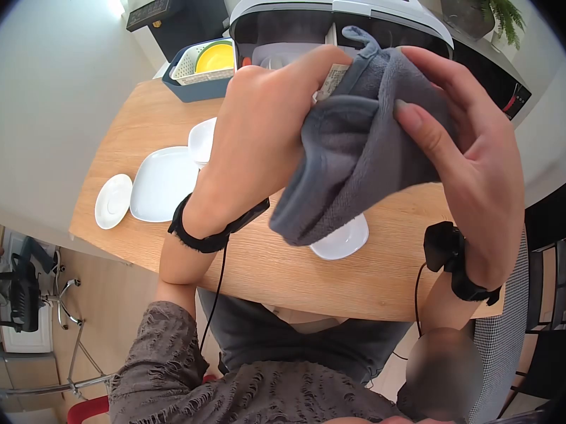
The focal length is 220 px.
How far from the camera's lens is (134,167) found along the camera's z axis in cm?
45.8

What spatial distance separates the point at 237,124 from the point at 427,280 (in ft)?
1.250

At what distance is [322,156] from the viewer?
10.0 cm

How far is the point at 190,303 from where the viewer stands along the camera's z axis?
0.918 ft

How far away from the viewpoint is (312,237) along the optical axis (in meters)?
0.119

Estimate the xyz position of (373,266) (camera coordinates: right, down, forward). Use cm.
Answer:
(15.6, 9.1, 34.0)

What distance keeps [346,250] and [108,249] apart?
20.55 inches

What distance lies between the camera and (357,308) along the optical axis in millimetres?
317

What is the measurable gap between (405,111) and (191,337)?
0.320 metres

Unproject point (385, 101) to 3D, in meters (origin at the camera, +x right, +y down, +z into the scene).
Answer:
(0.056, -0.060, 0.098)

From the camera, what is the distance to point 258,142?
0.375ft

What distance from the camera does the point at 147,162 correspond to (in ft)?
1.372

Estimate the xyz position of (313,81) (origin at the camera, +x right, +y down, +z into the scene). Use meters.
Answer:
(0.017, -0.069, 0.099)

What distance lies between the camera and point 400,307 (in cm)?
31.1

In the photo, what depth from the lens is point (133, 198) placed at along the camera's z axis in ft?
1.302
